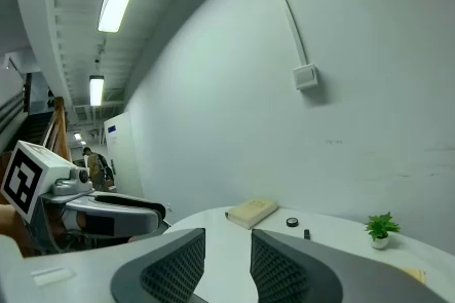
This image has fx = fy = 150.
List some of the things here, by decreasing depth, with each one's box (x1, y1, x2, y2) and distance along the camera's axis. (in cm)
- ceiling light: [89, 76, 104, 106], 169.8 cm
- beige book: [225, 198, 278, 230], 65.4 cm

